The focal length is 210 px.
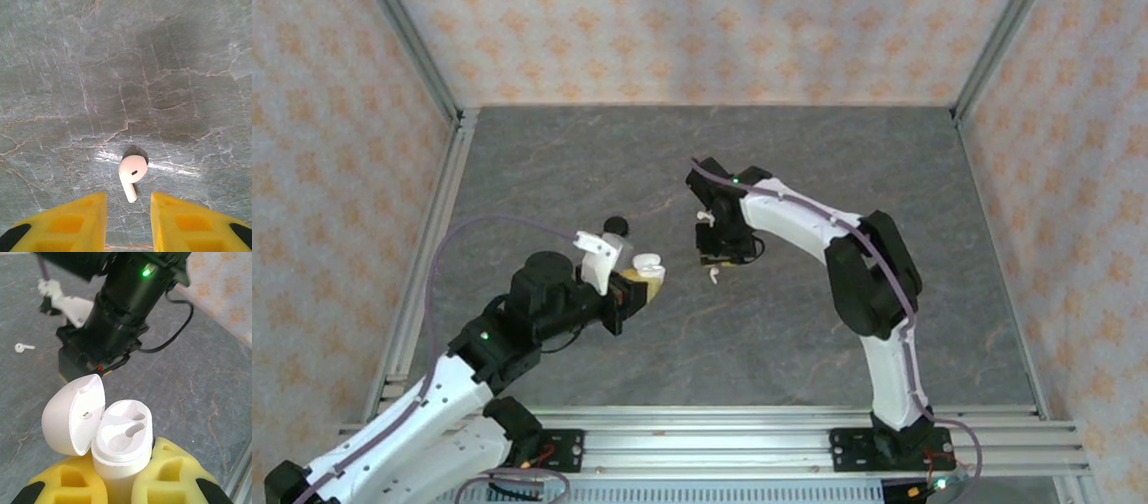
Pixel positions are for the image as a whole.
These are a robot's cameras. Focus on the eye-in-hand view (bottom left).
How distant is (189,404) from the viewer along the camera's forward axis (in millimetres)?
415

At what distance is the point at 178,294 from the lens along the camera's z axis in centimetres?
70.8

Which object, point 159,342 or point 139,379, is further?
point 159,342

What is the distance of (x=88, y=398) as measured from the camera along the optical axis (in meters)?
0.08

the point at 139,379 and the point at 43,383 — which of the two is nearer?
the point at 43,383

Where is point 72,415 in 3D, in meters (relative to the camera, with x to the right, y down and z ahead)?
(-0.017, 0.012, 0.064)

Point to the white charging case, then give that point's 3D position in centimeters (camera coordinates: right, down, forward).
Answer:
[123, 443], at (-0.1, 2.3, 7.2)

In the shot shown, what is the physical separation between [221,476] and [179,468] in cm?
33.4

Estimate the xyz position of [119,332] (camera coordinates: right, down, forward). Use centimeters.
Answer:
(-0.7, -4.8, 21.4)

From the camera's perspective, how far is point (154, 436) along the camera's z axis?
13.64 inches

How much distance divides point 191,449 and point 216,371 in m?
0.23

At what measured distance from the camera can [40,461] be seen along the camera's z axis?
26.5 centimetres

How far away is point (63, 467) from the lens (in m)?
0.07

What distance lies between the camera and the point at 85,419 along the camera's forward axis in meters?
0.08

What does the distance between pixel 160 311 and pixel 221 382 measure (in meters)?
0.26

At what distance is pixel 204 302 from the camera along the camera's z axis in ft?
2.41

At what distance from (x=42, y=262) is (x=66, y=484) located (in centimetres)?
24.0

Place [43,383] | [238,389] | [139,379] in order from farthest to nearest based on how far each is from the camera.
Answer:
[238,389] > [139,379] > [43,383]
